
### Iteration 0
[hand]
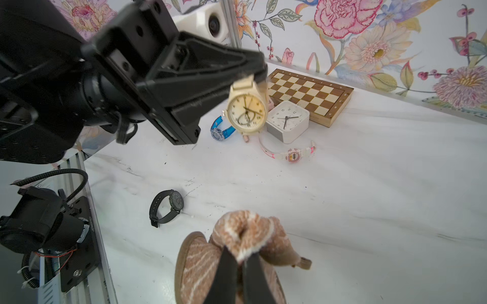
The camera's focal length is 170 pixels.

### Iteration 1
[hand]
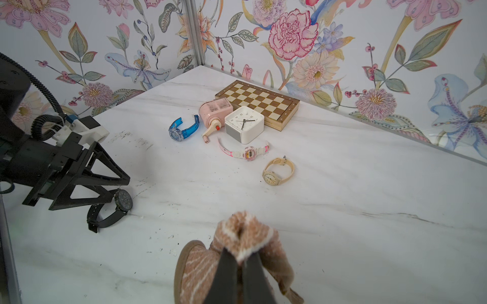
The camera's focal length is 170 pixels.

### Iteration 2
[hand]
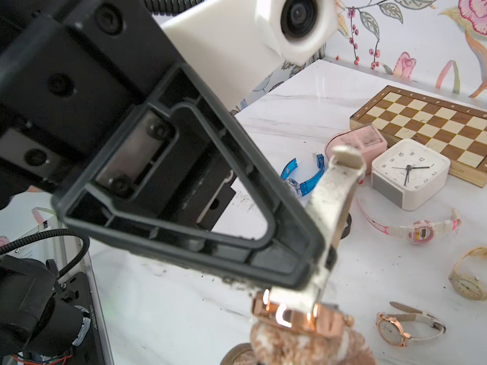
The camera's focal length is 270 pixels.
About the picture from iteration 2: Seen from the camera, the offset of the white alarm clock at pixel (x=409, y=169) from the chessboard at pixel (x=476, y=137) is 10.9 cm to the left, 4.9 cm down and 1.4 cm back.
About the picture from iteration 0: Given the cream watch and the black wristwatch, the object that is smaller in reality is the cream watch.
